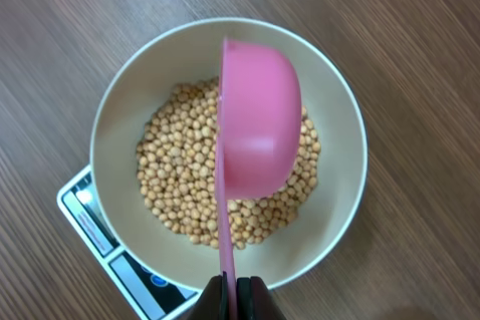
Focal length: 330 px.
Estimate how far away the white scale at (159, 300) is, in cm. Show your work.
Physical size ~ 15.2 cm
Opposite edges: (65, 185), (177, 315)
Size in the image = sqrt((177 - 65)**2 + (315 - 185)**2) = 172 px
Depth = focal length * physical size / size in the image = 330 * 15.2 / 172 = 29.2 cm
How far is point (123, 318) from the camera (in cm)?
30.0
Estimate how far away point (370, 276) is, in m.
0.29
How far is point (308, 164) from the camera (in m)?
0.24
